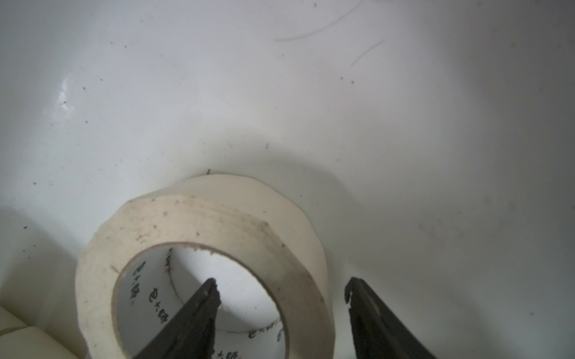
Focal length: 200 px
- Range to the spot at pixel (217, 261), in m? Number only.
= 0.121
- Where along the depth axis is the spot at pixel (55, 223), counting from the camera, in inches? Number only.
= 5.0
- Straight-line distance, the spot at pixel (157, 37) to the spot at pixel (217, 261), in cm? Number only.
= 11.4
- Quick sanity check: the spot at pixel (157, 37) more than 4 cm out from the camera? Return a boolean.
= True
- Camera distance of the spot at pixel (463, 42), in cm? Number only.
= 8.1
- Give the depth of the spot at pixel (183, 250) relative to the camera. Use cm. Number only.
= 12.0
